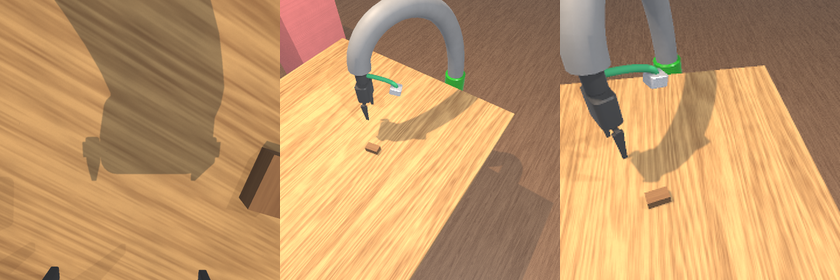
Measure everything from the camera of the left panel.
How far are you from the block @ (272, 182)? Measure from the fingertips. about 12.5cm
